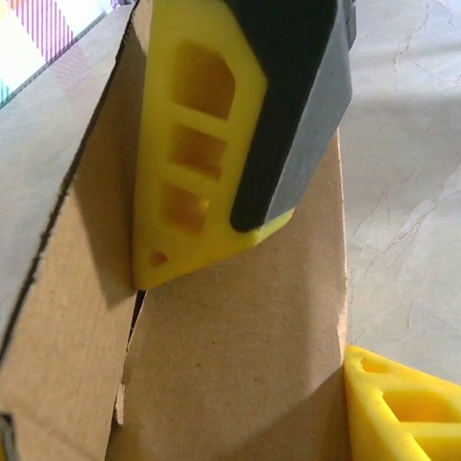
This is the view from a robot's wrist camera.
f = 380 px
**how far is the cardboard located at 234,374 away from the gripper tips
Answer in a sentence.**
Distance from the claw tips to the cardboard located at 234,374 is estimated at 20 millimetres.

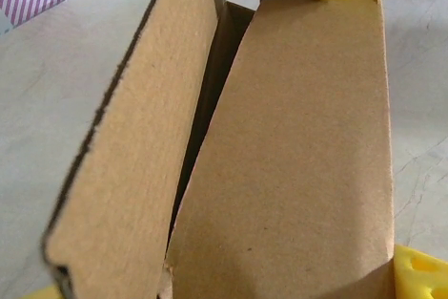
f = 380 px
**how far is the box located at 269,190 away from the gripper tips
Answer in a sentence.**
Distance from the claw tips to the box located at 269,190 is estimated at 22 millimetres.

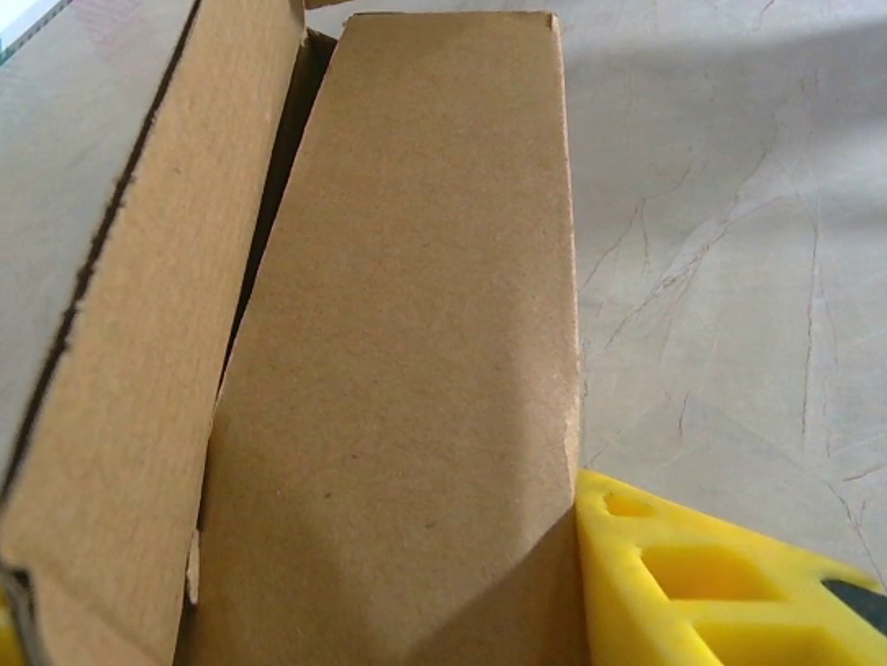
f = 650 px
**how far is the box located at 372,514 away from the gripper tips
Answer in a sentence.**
Distance from the claw tips to the box located at 372,514 is estimated at 19 millimetres.

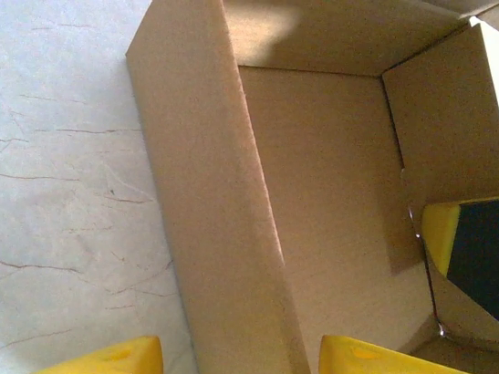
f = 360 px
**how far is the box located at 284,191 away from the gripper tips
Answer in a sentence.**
Distance from the claw tips to the box located at 284,191 is estimated at 78 millimetres.

